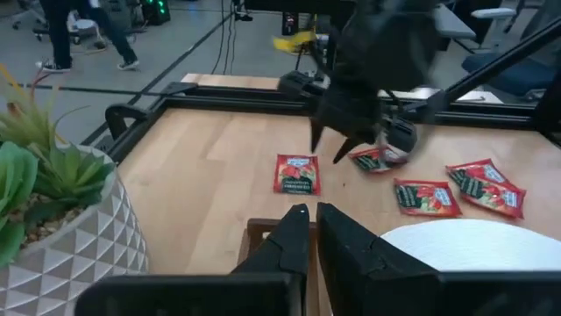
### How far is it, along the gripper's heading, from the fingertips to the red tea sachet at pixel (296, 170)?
29.6 cm

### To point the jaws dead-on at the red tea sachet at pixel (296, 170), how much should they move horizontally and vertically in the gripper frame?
0.9 cm right / 10.3 cm down

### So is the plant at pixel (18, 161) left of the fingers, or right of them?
left

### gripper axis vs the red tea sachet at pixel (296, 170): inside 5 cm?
no

